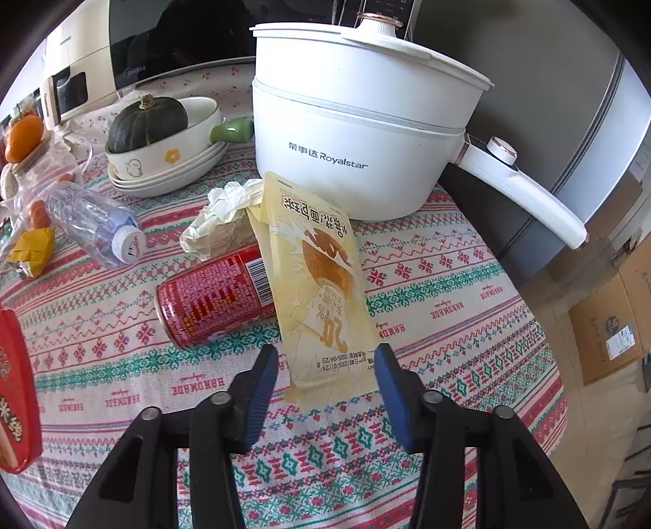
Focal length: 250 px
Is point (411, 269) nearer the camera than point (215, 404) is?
no
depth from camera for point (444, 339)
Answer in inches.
roughly 7.6 inches
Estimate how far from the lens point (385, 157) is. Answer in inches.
roughly 6.7 inches
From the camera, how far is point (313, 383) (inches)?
roughly 4.7 inches
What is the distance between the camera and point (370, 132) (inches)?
roughly 6.0 inches
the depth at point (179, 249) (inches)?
roughly 8.0 inches
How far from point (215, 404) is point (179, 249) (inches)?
roughly 7.2 inches
